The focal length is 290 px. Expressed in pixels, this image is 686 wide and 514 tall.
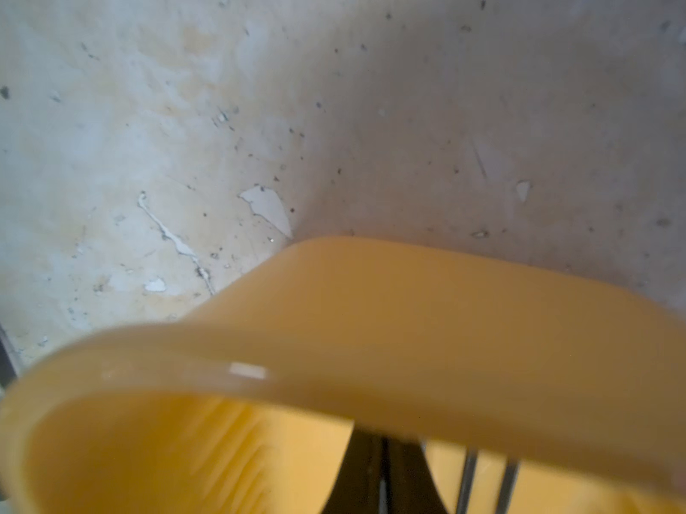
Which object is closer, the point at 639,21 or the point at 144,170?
the point at 639,21

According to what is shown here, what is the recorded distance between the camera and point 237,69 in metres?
0.084

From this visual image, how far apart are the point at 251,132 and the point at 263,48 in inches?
0.84

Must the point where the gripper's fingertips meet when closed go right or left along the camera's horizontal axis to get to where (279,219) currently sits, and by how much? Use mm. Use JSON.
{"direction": "left", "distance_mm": 32}

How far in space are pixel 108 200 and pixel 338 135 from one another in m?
0.090

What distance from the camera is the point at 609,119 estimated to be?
6.4cm

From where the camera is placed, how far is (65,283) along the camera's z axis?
0.140m

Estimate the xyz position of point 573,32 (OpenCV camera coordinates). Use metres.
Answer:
(0.053, -0.049, 0.060)

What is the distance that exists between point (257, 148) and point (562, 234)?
0.094m

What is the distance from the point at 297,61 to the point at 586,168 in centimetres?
8.2

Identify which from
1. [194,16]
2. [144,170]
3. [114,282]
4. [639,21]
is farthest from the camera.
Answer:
[114,282]

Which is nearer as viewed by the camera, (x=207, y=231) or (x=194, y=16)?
(x=194, y=16)

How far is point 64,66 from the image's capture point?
99mm

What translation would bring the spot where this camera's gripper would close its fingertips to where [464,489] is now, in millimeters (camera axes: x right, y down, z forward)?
(41, 45, 26)

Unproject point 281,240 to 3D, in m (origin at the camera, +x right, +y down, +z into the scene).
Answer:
(-0.020, -0.006, 0.102)

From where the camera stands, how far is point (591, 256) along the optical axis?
0.252ft

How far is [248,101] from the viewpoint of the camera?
0.087 meters

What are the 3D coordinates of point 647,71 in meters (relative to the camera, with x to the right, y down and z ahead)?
(0.071, -0.040, 0.058)

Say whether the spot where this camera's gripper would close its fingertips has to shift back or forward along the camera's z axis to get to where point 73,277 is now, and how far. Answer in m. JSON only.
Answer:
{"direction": "forward", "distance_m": 0.041}

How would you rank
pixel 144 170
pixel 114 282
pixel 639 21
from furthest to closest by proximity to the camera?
pixel 114 282, pixel 144 170, pixel 639 21

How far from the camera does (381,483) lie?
0.213ft

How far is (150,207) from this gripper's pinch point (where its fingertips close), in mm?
105

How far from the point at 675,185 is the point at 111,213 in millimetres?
179

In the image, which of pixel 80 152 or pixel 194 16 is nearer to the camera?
pixel 194 16

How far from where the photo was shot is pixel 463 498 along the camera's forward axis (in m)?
0.123

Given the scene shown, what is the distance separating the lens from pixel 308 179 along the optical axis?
3.59 inches
